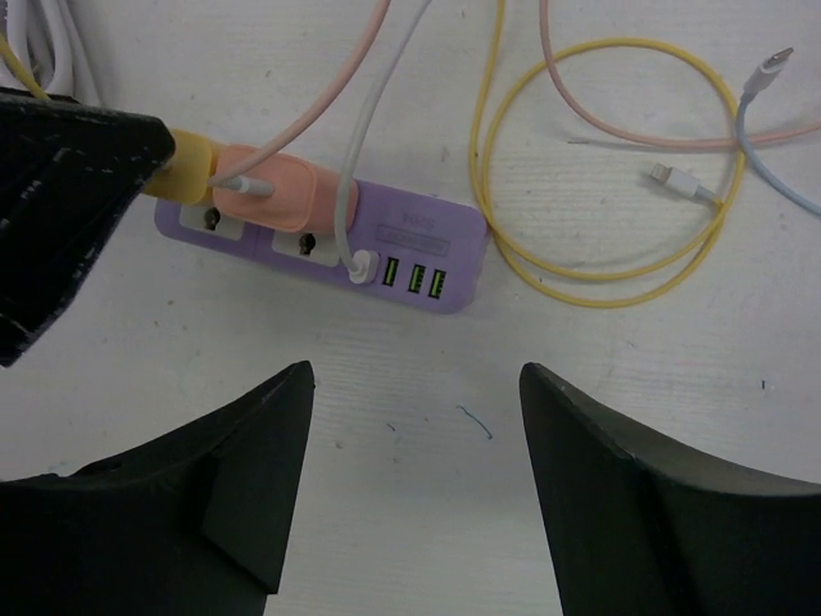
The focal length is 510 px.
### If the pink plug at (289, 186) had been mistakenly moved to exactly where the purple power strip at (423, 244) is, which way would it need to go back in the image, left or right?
left

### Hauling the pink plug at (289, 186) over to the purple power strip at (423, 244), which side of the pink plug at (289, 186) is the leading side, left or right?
right

